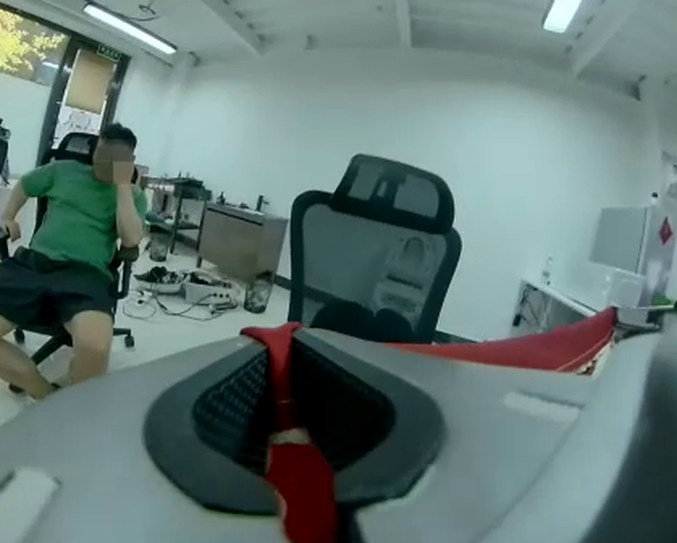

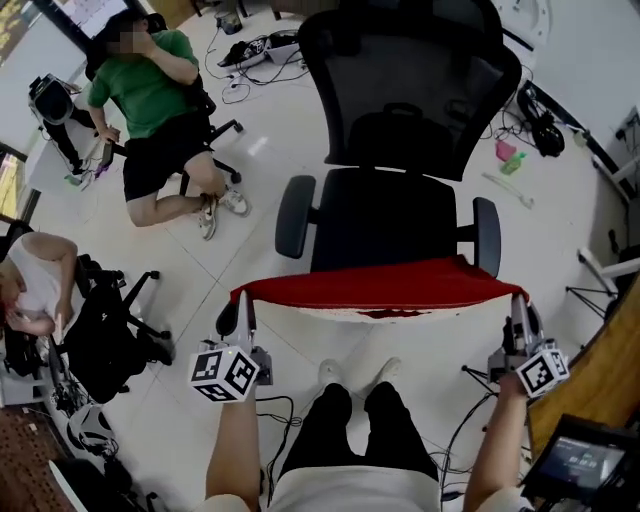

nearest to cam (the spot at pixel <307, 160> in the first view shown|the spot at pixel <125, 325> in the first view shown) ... the spot at pixel <125, 325> in the first view shown
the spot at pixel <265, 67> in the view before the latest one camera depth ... 215 cm
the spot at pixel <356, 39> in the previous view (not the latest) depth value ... 189 cm
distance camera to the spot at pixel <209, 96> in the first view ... 238 cm
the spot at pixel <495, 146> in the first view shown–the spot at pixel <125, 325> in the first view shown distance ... 308 cm
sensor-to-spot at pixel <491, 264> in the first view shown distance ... 207 cm
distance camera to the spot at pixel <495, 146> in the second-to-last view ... 186 cm
